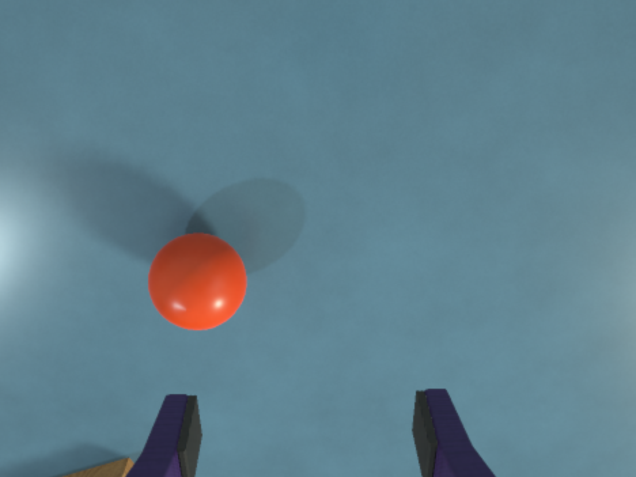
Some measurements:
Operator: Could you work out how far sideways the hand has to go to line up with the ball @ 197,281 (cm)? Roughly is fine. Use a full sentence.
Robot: The arm's lateral step to align the jaws with the ball @ 197,281 is 4 centimetres to the left.
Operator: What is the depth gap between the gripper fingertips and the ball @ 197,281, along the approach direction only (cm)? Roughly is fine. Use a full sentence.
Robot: In the gripper's forward direction, the gap from the tips to the ball @ 197,281 measures 10 centimetres.
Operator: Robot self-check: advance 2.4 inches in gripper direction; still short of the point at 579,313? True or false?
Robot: True
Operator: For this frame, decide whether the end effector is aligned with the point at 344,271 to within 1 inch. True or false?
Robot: False
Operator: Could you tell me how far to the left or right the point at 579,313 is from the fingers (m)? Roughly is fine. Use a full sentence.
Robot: Centering the tool tip on the point at 579,313 calls for a sideways translation of 0.14 metres to the right.
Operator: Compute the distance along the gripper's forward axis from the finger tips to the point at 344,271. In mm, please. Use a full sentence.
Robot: Ignoring sideways offset, the point at 344,271 is ahead of the fingertips along the gripper's pointing direction by 139 millimetres.
